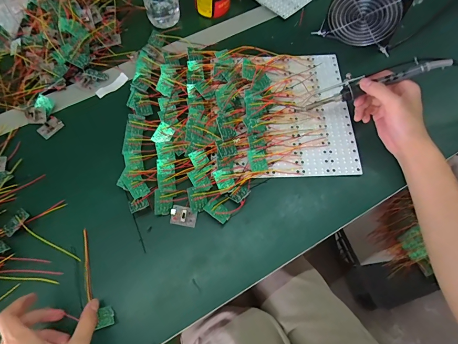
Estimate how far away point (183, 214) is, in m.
0.410
